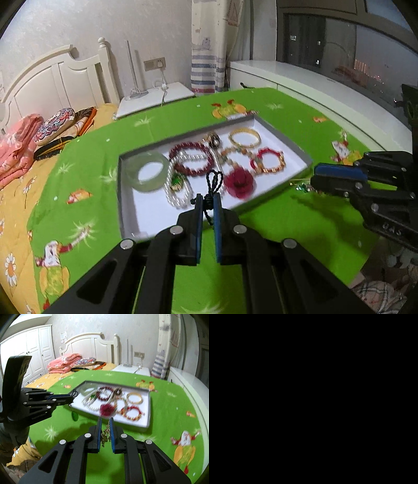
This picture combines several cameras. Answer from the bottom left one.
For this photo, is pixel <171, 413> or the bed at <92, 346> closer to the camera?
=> I'd say pixel <171, 413>.
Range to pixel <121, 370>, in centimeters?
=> About 102.7cm from the camera.
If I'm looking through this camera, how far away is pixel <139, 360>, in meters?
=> Its depth is about 1.130m.
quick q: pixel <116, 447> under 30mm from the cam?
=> No
